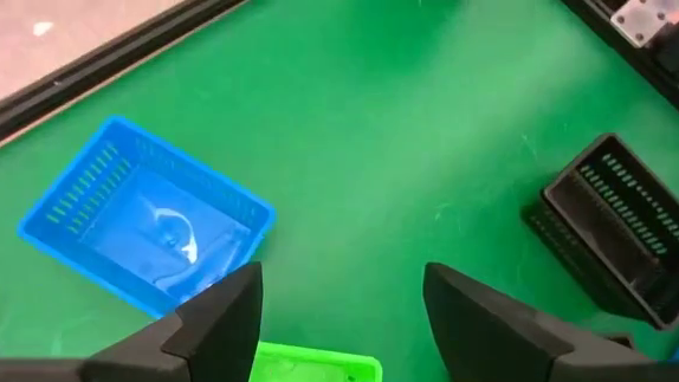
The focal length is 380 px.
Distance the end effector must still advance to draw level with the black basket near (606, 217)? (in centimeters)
Something like 27.8cm.
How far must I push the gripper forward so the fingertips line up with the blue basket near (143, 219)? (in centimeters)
Looks like 21.7cm.
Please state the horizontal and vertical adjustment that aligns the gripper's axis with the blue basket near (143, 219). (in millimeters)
Go 158mm left and 62mm down.
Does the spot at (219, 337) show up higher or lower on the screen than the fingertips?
In the photo, the spot at (219, 337) appears lower than the fingertips.
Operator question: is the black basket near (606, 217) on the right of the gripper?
yes
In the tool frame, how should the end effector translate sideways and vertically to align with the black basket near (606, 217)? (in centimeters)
Move 29.9cm right and 8.1cm down.
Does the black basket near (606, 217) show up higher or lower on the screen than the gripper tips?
In the picture, the black basket near (606, 217) appears higher than the gripper tips.
